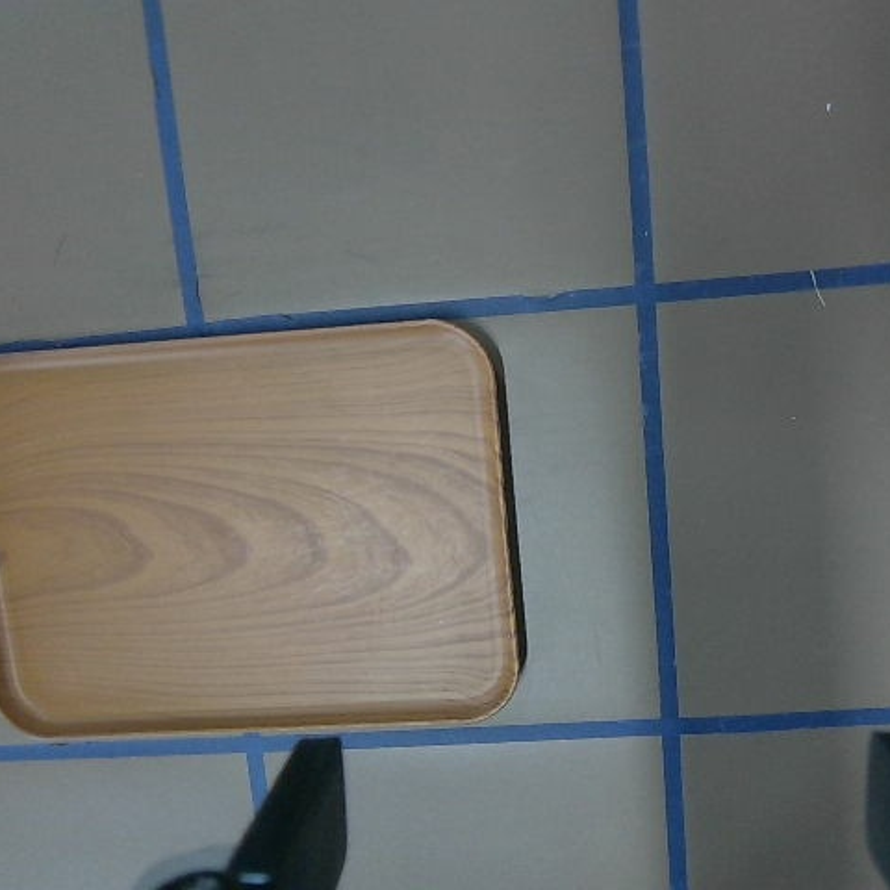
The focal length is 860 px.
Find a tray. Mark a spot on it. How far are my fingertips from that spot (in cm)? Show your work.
Where the fingertips would meet: at (599, 755), depth ≈ 16.0 cm
Tray: at (228, 533), depth ≈ 48.3 cm
Ahead = object depth - fingertip depth = 48.3 - 16.0 = 32.3 cm
Right of the fingertips ≈ -18.5 cm
Down from the fingertips ≈ -0.8 cm
Distance = √(ahead² + right² + down²) = √(32.3² + (-18.5)² + (-0.8)²) = 37.2 cm
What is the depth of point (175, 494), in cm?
48.1
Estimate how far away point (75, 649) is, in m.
0.50
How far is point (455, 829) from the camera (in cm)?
50.3
